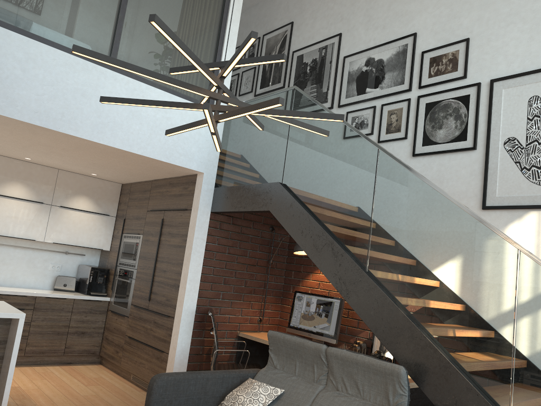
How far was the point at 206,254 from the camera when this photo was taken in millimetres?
5010

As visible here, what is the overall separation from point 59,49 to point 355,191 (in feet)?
9.24

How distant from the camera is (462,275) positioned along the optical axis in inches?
114

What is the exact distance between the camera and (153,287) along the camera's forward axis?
5.35 metres

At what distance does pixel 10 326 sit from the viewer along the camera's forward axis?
3963 mm

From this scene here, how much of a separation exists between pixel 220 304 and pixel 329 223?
1.92m

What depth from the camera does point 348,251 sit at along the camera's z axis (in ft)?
11.8

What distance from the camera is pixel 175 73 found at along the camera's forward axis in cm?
217

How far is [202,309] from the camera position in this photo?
4.96 meters

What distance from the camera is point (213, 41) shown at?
5.19m

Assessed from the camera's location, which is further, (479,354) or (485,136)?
(485,136)

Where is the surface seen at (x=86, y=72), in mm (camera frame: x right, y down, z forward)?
(-1658, -1178, 4219)

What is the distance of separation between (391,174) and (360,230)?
480mm

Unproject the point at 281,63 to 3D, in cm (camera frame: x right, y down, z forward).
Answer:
(16, -197, 661)

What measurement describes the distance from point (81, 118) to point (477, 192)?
11.7 ft

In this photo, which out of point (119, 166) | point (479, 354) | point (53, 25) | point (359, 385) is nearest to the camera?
point (479, 354)

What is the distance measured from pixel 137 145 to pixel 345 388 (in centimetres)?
289

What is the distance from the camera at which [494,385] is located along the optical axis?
2.64 m

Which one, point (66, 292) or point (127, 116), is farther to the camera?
point (66, 292)

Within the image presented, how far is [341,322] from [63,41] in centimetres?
374

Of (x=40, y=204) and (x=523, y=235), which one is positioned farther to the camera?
(x=40, y=204)

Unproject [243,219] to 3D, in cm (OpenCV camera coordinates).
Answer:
(-31, 19, 536)

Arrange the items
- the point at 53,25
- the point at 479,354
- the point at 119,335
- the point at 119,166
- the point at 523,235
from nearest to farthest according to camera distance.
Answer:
the point at 479,354
the point at 523,235
the point at 53,25
the point at 119,166
the point at 119,335
